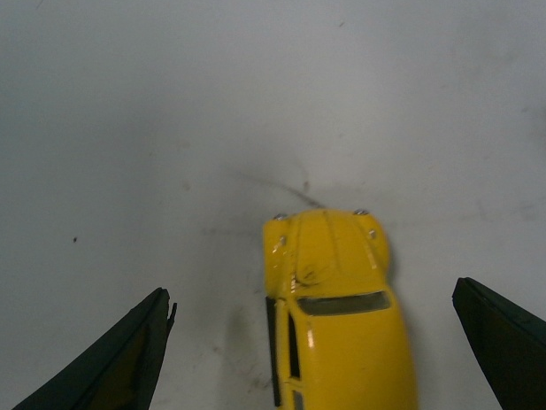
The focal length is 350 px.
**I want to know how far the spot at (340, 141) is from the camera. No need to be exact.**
7 in

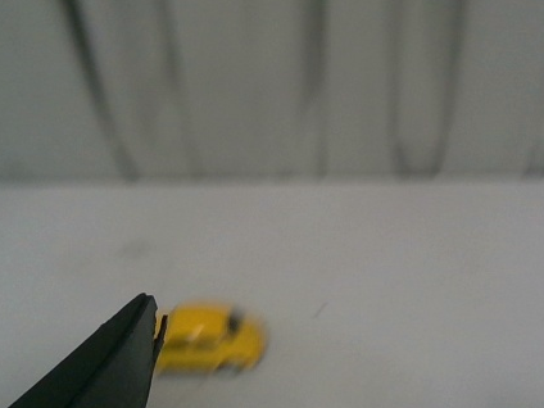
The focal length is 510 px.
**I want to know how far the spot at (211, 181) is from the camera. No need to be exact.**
24 in

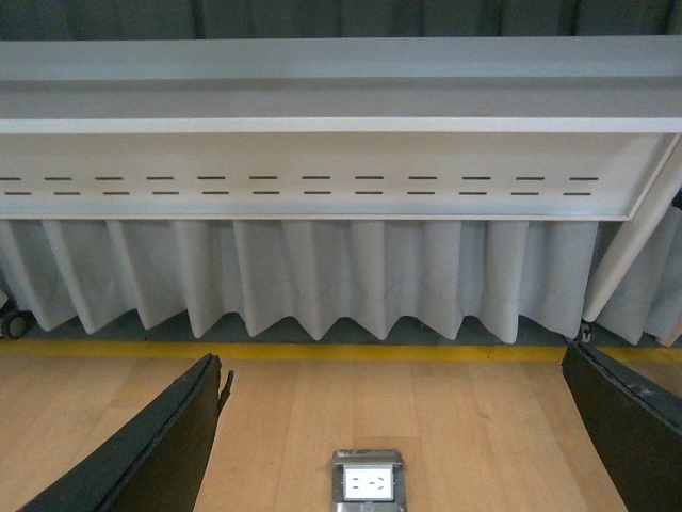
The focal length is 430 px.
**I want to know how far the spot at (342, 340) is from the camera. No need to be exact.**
36 in

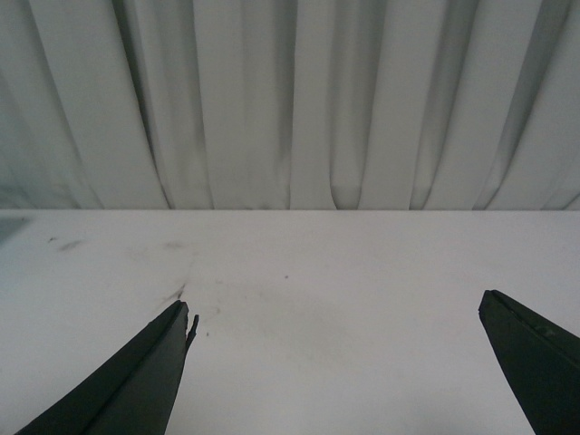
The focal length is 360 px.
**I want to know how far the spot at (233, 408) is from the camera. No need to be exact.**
14 in

